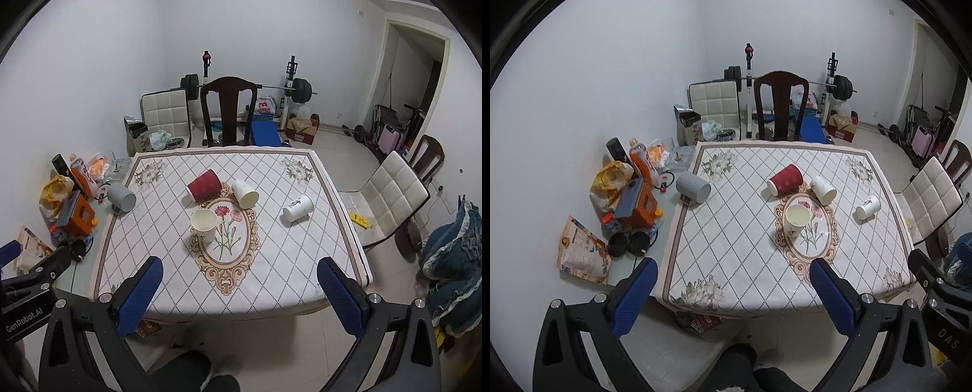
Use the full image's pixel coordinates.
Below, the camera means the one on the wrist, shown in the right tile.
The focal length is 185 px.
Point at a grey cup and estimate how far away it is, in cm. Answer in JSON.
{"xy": [693, 190], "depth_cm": 59.3}
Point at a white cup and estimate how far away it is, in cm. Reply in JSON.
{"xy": [823, 190], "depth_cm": 56.3}
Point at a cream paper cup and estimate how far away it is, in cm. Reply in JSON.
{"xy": [797, 220], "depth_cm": 47.9}
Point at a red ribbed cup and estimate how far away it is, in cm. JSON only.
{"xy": [785, 183], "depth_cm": 59.5}
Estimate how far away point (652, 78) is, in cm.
75.8
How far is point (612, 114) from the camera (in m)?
0.543
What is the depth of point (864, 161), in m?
0.721
